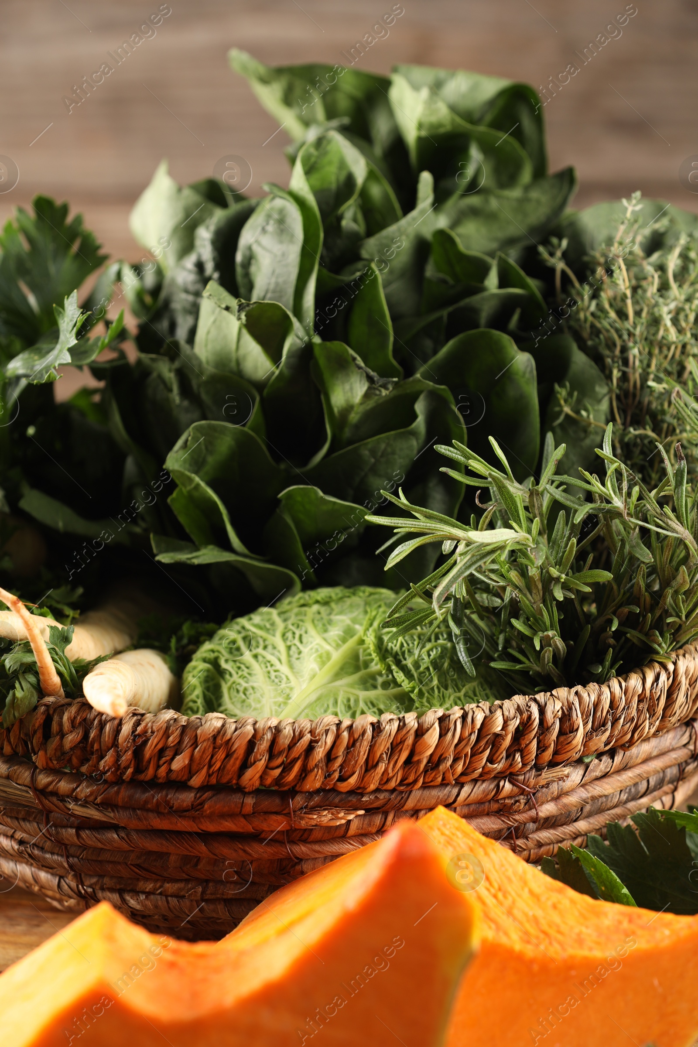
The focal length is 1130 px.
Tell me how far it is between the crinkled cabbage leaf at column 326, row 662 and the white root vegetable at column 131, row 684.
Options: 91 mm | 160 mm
91 mm

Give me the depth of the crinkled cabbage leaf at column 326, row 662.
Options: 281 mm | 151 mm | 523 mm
523 mm

